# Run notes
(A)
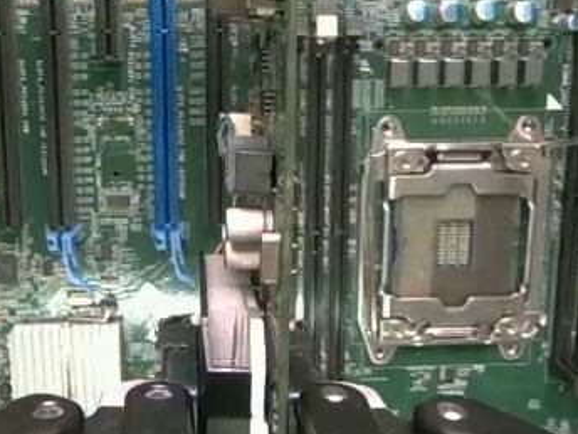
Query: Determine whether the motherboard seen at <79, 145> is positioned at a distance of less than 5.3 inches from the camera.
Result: no
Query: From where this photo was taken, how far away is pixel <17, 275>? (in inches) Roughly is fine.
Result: 10 inches
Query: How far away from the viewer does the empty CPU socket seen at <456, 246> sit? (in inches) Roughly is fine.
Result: 11 inches
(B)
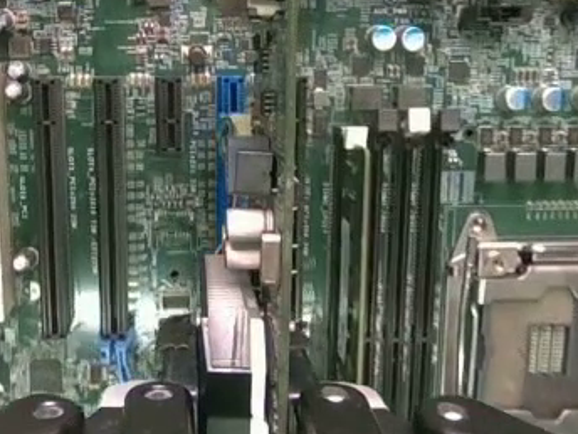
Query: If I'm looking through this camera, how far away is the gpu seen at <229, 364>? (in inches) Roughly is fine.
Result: 5 inches
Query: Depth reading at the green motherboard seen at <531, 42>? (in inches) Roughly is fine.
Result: 9 inches
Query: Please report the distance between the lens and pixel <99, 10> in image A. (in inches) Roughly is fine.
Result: 9 inches
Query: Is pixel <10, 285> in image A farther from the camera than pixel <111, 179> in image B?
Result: yes
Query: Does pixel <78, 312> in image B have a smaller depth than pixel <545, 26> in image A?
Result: yes
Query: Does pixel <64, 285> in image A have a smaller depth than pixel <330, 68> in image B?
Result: no
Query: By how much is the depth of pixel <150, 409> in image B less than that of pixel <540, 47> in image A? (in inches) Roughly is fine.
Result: 6 inches
